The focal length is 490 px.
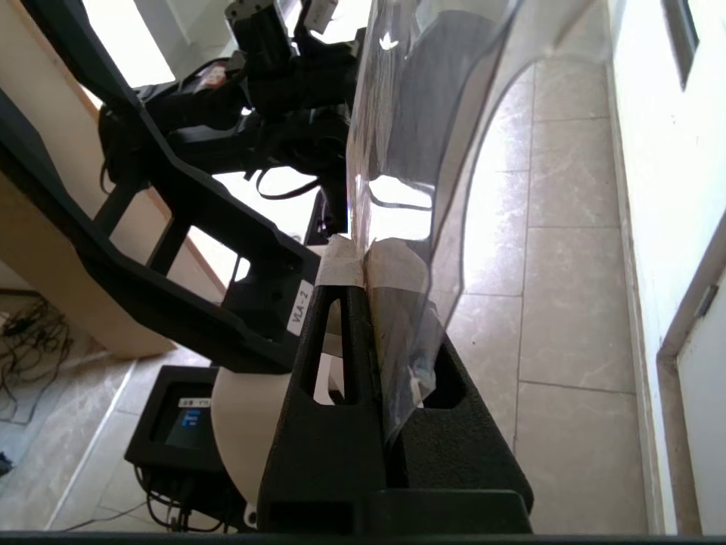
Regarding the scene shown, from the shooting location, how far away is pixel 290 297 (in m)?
0.319

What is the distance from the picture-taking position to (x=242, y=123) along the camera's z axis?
576mm

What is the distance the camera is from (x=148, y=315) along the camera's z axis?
26.5 cm

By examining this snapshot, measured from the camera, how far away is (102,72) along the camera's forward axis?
0.238 meters

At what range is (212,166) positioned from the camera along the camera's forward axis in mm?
608

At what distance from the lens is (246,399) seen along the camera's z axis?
308 millimetres

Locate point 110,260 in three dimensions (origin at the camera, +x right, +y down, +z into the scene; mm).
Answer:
(-128, -6, 239)

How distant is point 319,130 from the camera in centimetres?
55.3

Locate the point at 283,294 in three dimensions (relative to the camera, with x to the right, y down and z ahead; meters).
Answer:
(-0.053, 0.015, 0.320)

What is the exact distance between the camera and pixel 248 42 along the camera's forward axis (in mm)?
489

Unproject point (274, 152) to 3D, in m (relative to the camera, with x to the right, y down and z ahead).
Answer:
(-0.105, -0.141, 0.569)

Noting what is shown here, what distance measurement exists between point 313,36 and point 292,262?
280mm

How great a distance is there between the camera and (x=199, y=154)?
600 millimetres
